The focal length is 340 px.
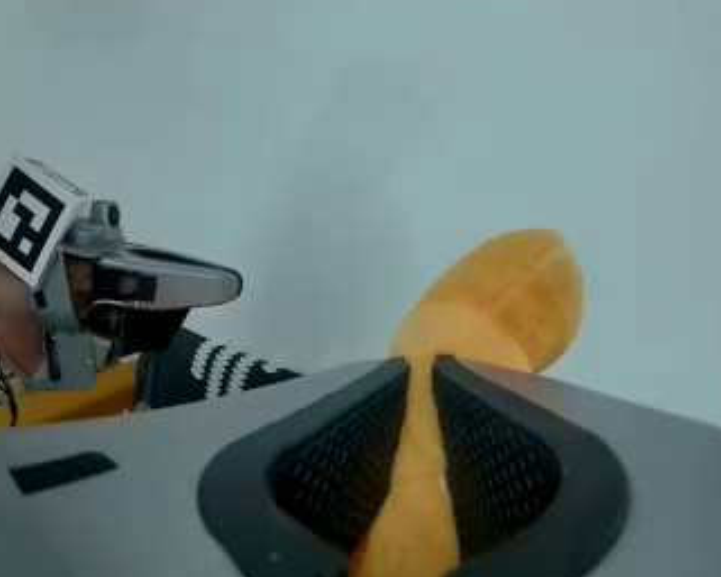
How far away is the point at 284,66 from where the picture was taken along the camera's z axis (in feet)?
2.47

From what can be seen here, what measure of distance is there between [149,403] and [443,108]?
3.653ft

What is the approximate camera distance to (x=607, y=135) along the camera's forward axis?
522mm

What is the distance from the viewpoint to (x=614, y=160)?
52.9cm

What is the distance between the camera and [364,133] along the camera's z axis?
2.324ft

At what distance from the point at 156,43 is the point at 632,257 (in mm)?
1512

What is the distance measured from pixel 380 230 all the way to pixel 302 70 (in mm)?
449

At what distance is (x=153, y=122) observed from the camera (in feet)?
3.11

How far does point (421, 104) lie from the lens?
25.55 inches

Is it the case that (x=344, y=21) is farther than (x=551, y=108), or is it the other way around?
(x=344, y=21)

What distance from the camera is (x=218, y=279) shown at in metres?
0.27

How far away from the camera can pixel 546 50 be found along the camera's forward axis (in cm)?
52.3

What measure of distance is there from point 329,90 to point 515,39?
17.64 inches

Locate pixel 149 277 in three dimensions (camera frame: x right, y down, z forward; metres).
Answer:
(-0.155, -0.002, 0.242)

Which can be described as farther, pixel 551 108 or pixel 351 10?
pixel 351 10

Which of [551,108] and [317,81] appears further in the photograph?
[317,81]

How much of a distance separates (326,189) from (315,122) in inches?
6.56

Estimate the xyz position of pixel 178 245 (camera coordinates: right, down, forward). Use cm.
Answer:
(-53.6, -10.4, 97.8)

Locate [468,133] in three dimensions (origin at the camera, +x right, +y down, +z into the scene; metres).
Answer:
(0.218, -0.314, 0.626)

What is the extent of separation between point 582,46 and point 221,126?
3.043 feet

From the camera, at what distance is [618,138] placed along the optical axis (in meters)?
0.51
